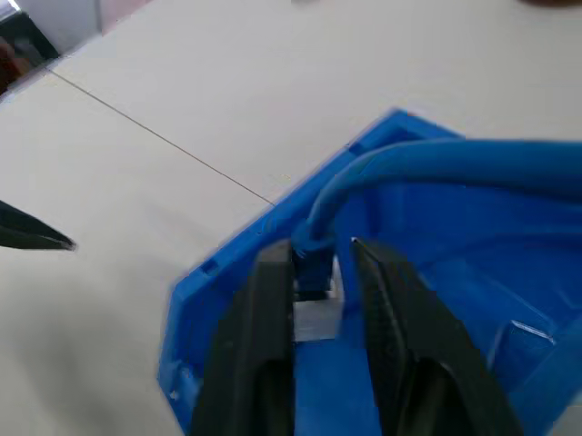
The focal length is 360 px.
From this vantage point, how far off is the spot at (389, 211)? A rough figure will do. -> 0.20 m
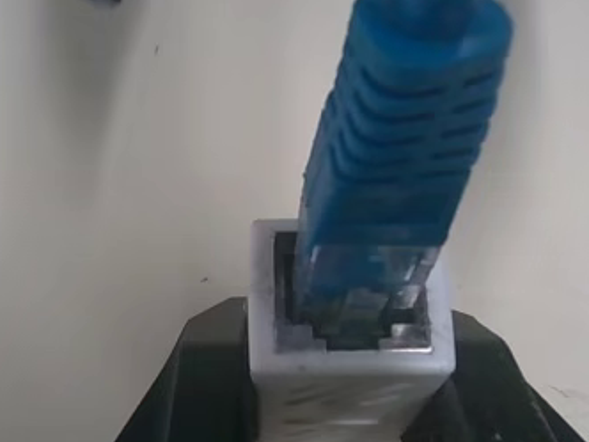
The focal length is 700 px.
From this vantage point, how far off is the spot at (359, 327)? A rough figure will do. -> 0.07 m
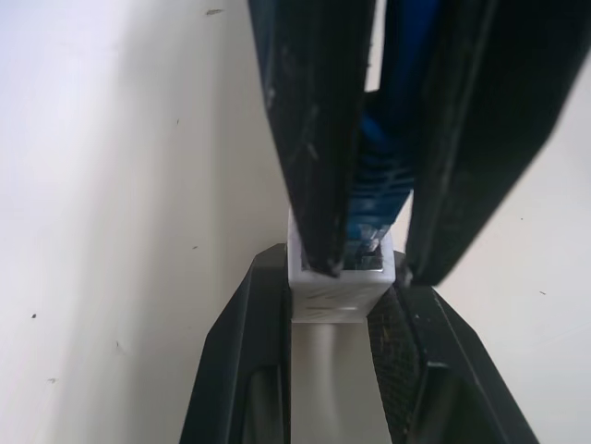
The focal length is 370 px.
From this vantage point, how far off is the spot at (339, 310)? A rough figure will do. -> 0.09 m
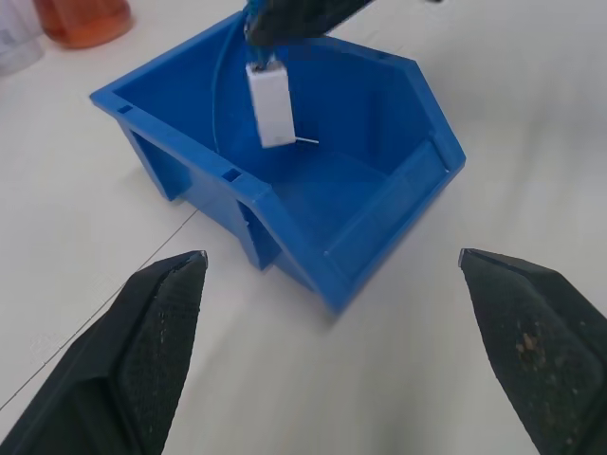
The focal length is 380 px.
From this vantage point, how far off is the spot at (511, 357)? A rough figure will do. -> 0.08 m
